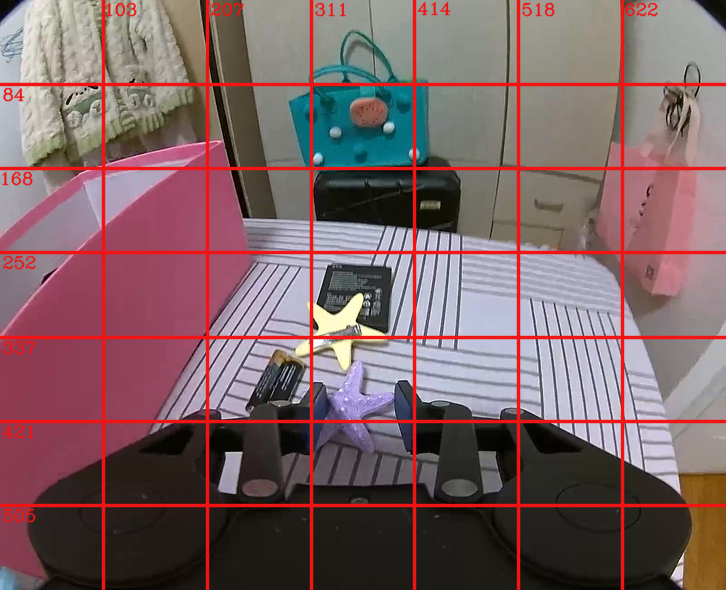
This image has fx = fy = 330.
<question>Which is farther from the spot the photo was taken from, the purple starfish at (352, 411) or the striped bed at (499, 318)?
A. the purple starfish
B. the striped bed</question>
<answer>B</answer>
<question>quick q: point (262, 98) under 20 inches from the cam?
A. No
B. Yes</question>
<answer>A</answer>
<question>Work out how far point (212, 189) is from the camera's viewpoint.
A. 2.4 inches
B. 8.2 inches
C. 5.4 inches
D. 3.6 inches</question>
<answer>B</answer>
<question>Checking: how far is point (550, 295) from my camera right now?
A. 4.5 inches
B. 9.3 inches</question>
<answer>B</answer>
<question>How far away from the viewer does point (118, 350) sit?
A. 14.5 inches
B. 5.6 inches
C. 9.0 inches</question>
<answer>B</answer>
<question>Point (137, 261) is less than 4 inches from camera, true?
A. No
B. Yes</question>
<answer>A</answer>
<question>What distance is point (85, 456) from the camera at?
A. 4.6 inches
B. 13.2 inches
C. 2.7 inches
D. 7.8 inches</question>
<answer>A</answer>
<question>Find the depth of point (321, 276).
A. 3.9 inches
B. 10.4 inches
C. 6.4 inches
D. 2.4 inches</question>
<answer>B</answer>
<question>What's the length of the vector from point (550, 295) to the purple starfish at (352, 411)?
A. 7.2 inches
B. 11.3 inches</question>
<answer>A</answer>
